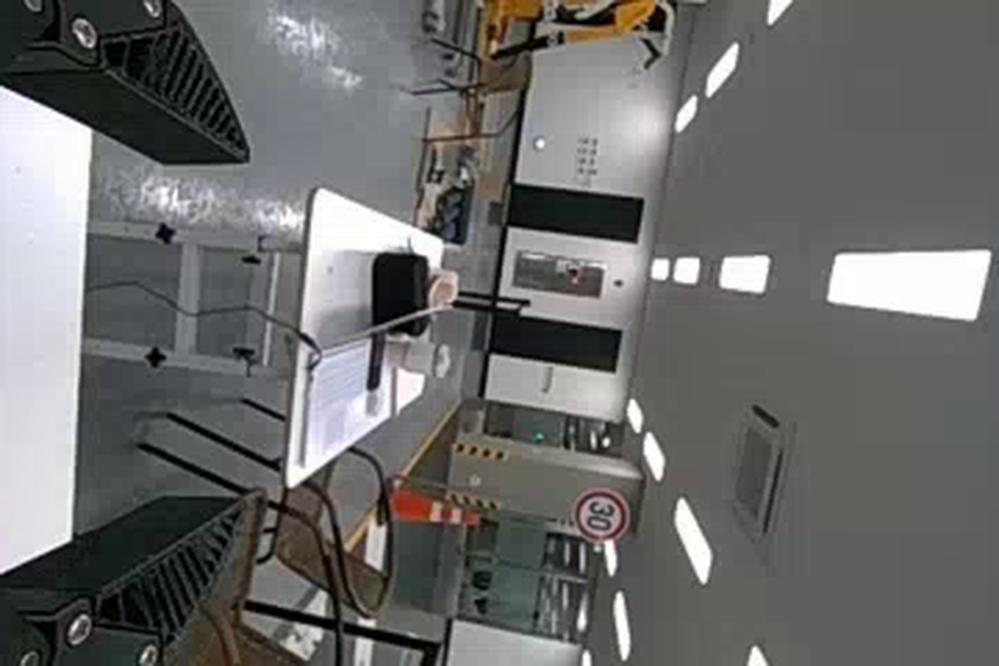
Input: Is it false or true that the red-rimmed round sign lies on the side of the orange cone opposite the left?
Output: true
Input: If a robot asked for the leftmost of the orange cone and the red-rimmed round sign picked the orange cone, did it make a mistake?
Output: no
